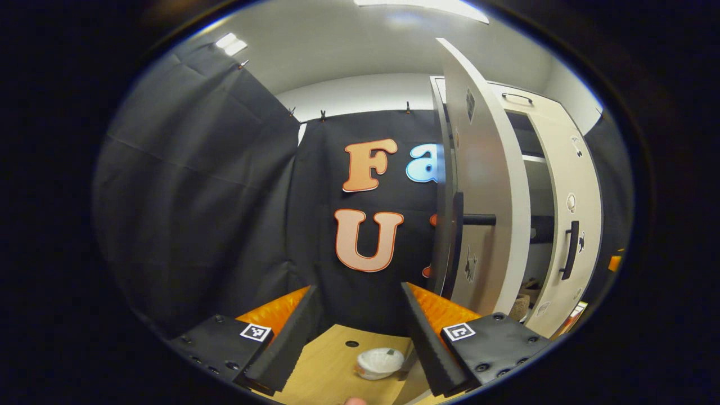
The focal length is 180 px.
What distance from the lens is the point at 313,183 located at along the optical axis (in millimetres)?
923

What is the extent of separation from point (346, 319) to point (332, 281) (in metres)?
0.274

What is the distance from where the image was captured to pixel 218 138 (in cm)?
45.6

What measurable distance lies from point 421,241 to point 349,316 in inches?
23.78

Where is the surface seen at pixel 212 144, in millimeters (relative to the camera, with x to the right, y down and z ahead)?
(-516, -245, 437)

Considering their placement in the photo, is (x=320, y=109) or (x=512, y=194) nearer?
(x=512, y=194)

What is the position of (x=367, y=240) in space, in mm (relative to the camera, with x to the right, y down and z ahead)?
(34, 179, 819)

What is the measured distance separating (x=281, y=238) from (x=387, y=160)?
2.205 feet

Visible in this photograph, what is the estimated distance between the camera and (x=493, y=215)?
0.131m

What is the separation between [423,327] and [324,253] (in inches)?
34.33

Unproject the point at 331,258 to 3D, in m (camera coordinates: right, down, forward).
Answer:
(-0.149, 0.302, 0.877)

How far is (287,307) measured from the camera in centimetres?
10.1

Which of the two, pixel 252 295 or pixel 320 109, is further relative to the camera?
pixel 320 109

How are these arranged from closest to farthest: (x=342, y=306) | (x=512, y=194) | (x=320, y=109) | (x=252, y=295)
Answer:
(x=512, y=194) → (x=252, y=295) → (x=342, y=306) → (x=320, y=109)

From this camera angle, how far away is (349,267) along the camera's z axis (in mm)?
834

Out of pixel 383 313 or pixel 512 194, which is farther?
pixel 383 313

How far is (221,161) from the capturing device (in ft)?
1.633

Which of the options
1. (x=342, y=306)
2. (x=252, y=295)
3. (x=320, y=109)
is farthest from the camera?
(x=320, y=109)

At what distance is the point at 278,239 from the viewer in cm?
77.7

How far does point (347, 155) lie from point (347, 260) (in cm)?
61.1

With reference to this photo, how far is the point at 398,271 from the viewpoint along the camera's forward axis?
0.743 metres

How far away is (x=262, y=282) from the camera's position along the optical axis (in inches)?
26.76

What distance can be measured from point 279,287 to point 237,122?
869mm
